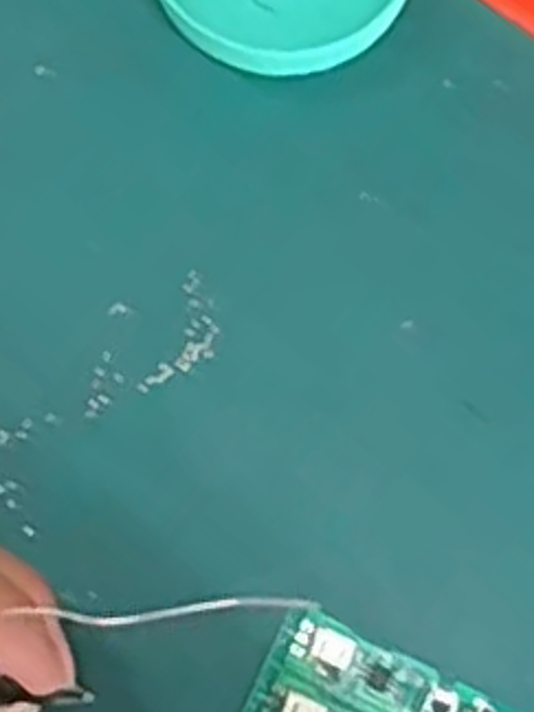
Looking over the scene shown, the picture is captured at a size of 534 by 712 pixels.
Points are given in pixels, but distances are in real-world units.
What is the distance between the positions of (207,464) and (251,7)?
0.114 meters

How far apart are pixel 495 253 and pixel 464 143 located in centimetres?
2.9

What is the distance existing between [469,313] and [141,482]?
8.4 cm

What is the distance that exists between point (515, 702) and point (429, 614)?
25mm

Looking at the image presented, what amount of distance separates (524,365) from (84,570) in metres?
0.109

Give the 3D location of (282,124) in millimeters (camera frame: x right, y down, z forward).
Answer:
(4, -56, 298)

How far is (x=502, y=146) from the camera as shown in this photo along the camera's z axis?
0.982 ft

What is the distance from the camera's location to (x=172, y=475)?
0.281m

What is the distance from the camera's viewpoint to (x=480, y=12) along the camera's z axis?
307 millimetres

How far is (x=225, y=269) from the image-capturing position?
29.0 centimetres

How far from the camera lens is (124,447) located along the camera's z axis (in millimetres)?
281

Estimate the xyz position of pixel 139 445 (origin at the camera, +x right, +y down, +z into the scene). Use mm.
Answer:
(-29, 20, 281)

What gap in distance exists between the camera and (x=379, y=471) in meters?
0.283

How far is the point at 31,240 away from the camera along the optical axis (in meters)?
0.294

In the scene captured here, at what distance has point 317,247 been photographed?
29.2 cm

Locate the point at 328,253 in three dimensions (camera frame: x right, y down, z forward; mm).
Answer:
(14, -24, 292)

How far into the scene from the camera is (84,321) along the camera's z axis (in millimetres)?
286

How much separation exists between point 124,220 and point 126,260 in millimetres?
10
